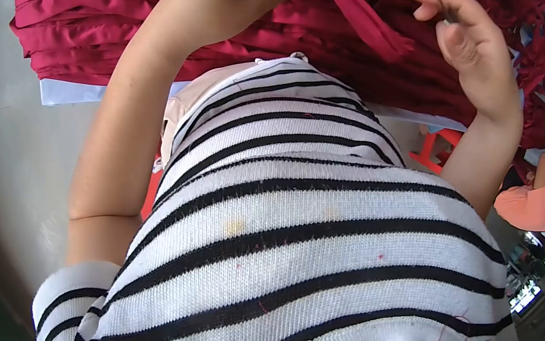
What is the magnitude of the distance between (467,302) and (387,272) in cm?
6.3

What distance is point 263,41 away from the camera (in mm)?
334

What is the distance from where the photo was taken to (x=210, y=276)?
0.333 ft

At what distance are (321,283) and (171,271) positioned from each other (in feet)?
0.210

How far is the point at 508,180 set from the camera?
125.4 cm

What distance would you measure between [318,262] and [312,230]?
0.045ft

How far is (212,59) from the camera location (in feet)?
1.200

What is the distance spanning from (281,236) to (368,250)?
41 mm

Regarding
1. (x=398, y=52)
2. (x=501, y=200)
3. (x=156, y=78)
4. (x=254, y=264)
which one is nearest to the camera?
(x=254, y=264)

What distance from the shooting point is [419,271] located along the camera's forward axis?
11.6 centimetres

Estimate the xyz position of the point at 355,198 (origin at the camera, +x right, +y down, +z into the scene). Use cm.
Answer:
(3.9, 1.3, 12.4)

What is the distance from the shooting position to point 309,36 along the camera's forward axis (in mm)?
349

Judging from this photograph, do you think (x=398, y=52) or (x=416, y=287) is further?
(x=398, y=52)

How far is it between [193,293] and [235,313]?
0.73 inches

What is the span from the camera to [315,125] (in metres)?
0.212

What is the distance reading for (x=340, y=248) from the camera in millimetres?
112

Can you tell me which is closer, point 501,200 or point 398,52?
point 398,52

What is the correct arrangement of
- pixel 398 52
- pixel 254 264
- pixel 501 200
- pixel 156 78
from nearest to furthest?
1. pixel 254 264
2. pixel 156 78
3. pixel 398 52
4. pixel 501 200

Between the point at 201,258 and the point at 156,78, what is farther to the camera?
the point at 156,78

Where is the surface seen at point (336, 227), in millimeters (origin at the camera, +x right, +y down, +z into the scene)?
(28, 25, 115)

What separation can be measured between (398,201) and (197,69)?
0.344m

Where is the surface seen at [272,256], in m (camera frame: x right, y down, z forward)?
(0.000, 0.034, 0.105)

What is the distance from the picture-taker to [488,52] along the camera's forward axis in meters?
0.140
